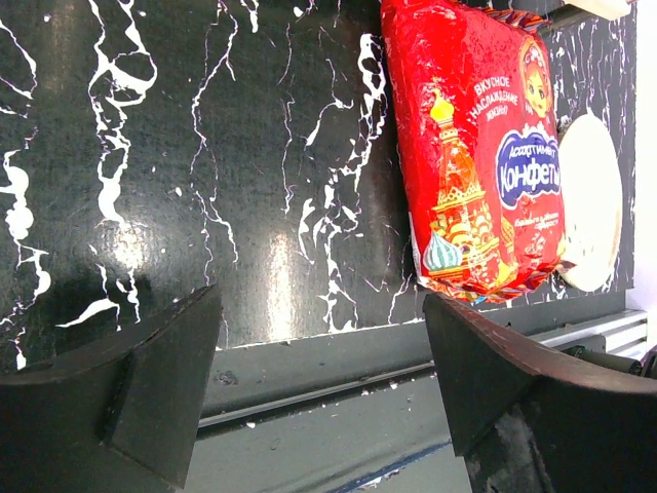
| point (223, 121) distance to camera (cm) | 21.0 |
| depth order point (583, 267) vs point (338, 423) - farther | point (583, 267) |
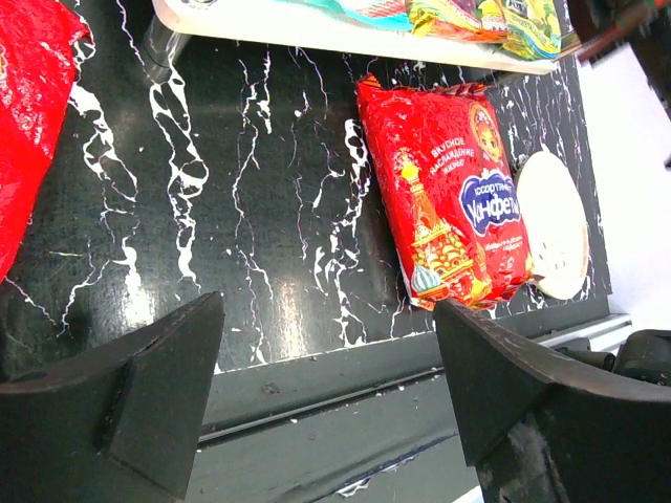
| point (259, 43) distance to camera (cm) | 32.2 |
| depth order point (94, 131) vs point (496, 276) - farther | point (496, 276) |
